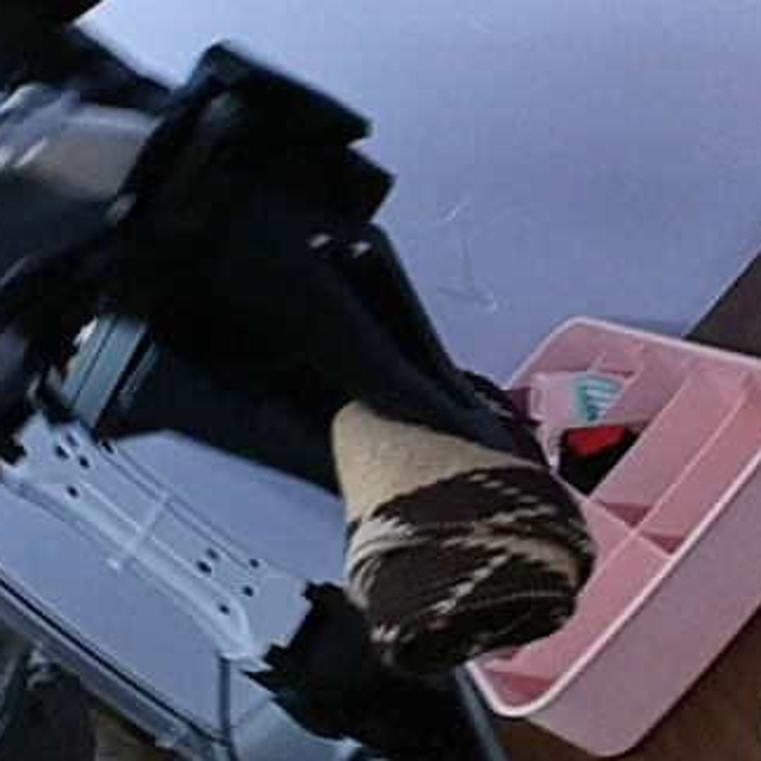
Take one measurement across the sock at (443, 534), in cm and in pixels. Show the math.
Physical span ≈ 4.2 cm
Endpoints: (349, 543), (583, 522)
Apparent span = √((583 − 349)² + (543 − 522)²) = 235 px
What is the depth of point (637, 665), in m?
0.361
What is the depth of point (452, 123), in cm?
66.3
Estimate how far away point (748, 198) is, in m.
0.721
